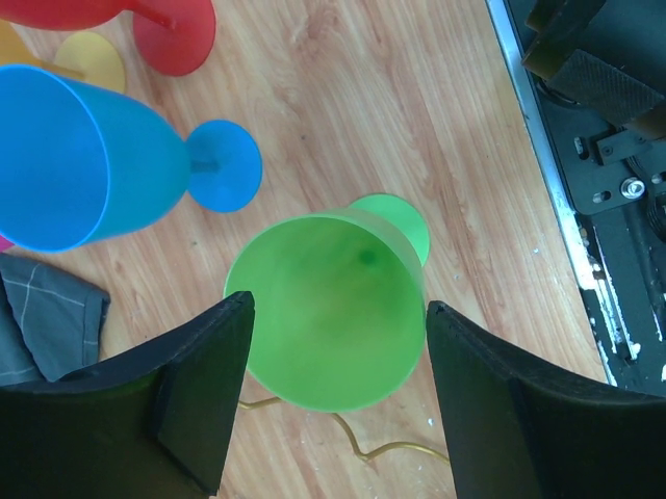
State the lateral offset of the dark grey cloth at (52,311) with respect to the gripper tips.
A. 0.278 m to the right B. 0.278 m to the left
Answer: B.
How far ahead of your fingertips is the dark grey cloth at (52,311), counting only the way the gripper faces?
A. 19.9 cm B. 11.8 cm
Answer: B.
